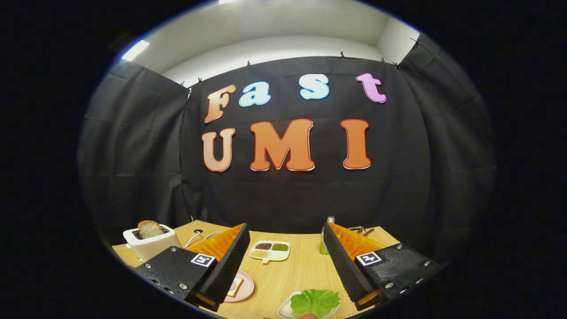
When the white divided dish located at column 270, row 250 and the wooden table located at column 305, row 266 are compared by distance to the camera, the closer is the wooden table.
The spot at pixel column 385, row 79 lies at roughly six hundred eighty-one millimetres from the camera.
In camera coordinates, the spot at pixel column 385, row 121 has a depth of six hundred seventy-eight millimetres.
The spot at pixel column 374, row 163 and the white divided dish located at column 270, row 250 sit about seven hundred six millimetres from each other.
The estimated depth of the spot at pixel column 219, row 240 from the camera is one hundred millimetres.
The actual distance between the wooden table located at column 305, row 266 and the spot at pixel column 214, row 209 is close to eight hundred forty-nine millimetres.
